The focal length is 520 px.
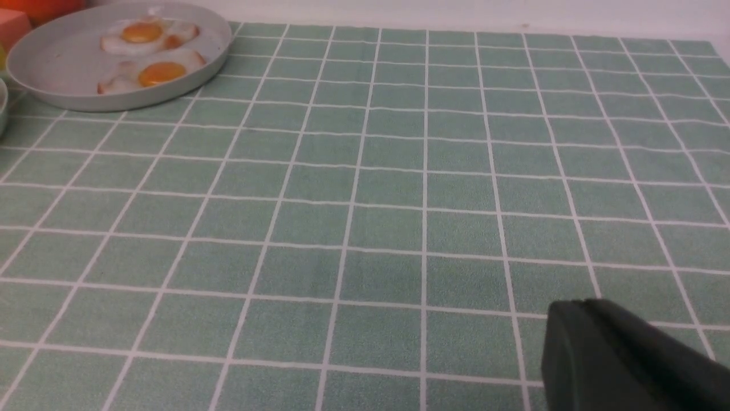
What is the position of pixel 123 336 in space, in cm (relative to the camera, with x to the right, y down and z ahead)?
(-13.1, 6.3, 27.1)

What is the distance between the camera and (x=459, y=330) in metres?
0.275

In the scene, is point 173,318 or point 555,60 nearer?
point 173,318

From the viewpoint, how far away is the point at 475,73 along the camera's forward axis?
479 millimetres

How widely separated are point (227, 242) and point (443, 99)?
228mm

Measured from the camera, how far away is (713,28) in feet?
1.759

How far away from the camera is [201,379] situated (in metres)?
0.253

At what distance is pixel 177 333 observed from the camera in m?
0.272

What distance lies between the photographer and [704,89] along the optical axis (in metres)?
0.460

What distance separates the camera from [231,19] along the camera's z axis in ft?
1.834

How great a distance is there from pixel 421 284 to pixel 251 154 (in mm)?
171

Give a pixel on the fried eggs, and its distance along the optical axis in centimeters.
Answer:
[161,73], 44.7 centimeters

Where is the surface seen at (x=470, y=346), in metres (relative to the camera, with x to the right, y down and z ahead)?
(0.049, 0.068, 0.269)

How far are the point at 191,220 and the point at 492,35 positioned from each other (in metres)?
0.367

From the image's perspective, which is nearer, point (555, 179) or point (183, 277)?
point (183, 277)

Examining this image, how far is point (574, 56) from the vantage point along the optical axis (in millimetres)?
504

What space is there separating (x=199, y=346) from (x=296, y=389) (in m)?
0.057

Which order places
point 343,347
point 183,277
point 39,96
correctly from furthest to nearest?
1. point 39,96
2. point 183,277
3. point 343,347
